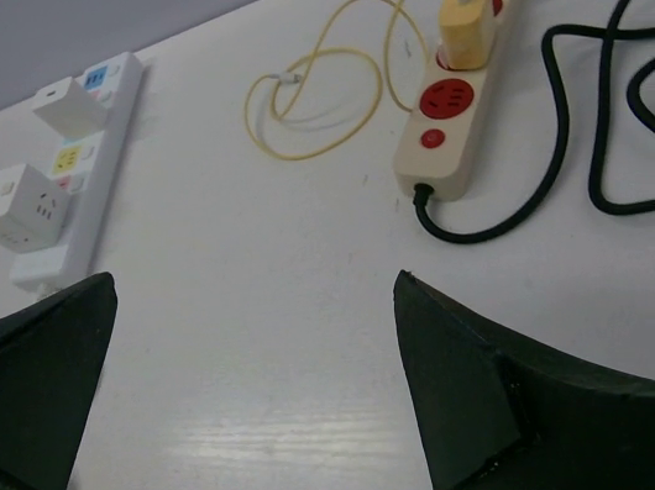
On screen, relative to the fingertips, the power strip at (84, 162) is higher.
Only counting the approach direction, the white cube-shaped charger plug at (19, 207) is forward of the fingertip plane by 20.5 cm.
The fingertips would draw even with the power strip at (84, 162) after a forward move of 29.7 cm.
